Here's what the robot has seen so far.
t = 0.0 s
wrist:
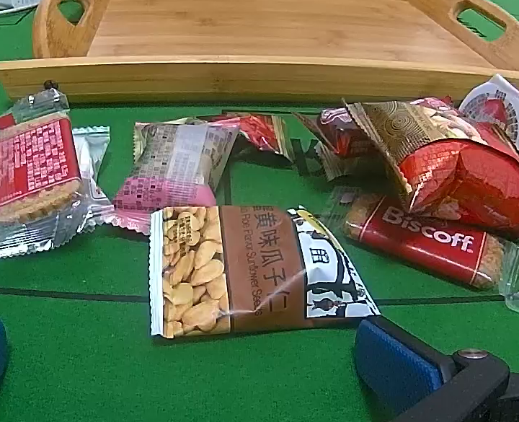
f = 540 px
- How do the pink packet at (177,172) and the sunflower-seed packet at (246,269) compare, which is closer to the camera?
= sunflower-seed packet
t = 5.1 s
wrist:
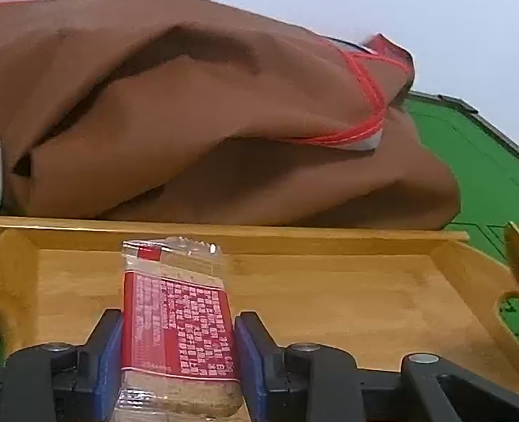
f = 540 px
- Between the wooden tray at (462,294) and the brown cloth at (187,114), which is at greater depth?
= wooden tray
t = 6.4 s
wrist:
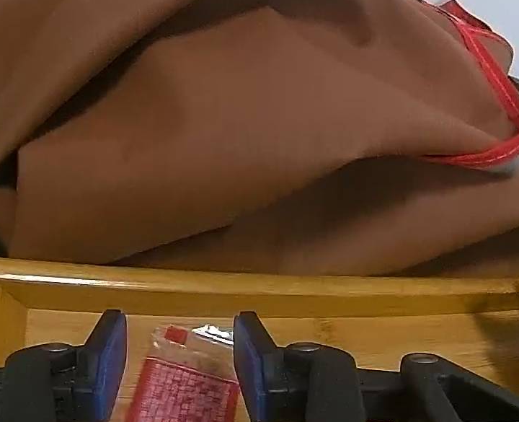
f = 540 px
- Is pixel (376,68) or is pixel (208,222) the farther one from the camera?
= pixel (376,68)
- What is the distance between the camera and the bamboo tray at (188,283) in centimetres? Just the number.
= 21.0
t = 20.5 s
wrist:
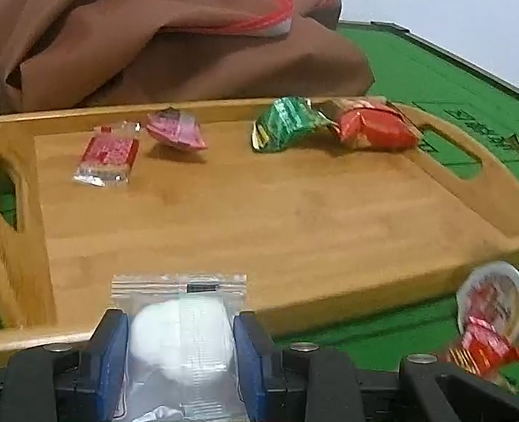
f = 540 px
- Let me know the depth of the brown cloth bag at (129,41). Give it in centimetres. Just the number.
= 39.8
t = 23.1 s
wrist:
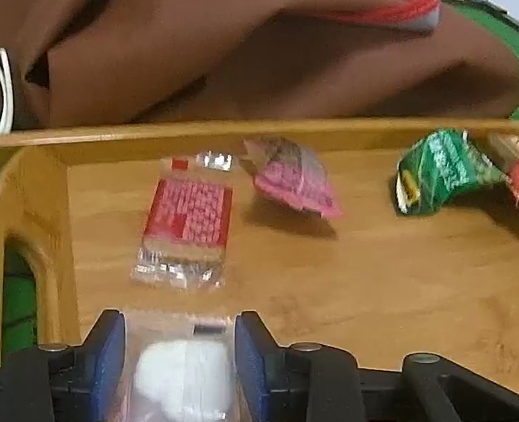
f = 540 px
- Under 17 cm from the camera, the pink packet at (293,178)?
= No
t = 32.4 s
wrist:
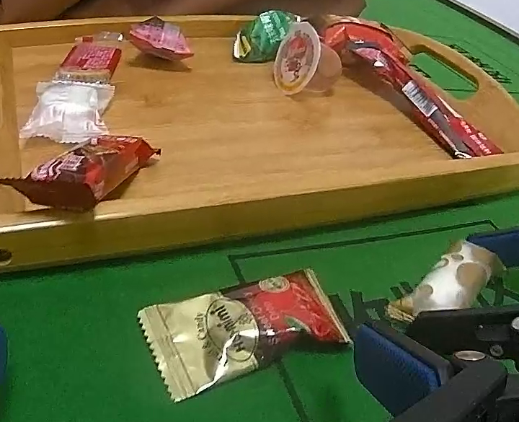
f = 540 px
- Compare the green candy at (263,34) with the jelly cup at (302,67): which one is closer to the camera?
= jelly cup
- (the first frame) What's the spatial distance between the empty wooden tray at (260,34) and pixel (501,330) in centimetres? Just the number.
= 27.3
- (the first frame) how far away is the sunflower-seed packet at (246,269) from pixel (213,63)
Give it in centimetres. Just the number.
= 14.8
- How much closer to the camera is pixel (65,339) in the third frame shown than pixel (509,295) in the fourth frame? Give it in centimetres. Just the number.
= 6.7
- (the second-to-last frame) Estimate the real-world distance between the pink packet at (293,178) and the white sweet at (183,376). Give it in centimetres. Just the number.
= 11.4
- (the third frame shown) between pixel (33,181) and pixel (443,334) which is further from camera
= pixel (443,334)
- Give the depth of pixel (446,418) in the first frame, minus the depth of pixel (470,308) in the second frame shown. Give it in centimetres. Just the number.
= -29.7
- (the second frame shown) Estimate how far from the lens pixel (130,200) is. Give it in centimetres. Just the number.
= 32.8
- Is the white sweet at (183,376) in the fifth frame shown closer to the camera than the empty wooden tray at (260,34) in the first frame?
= Yes
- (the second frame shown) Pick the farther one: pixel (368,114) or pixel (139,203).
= pixel (368,114)
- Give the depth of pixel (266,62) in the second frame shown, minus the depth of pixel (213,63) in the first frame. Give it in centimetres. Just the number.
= 11.5
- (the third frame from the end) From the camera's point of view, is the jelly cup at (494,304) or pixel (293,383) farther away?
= jelly cup at (494,304)
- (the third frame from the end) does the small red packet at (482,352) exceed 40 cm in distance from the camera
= No
